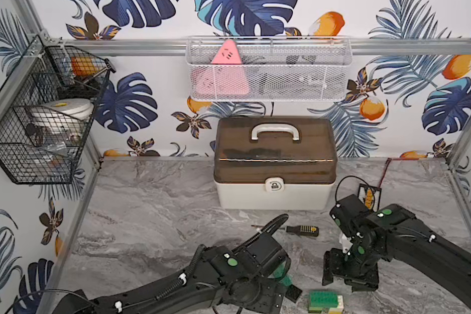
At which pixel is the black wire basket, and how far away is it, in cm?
(40, 125), 82.1 cm
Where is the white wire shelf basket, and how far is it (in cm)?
(272, 69), 95.4 cm
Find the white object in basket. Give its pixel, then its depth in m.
(71, 111), 0.819 m
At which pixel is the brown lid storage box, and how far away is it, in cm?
(260, 163), 94.5 cm
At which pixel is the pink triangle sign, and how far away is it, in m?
(225, 71), 0.946 m
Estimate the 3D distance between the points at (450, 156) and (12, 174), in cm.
125.8
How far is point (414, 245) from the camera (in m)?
0.568
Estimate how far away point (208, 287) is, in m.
0.541
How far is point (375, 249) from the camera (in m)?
0.644
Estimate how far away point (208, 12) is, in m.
0.898
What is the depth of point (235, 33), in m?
0.941
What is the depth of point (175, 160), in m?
1.239
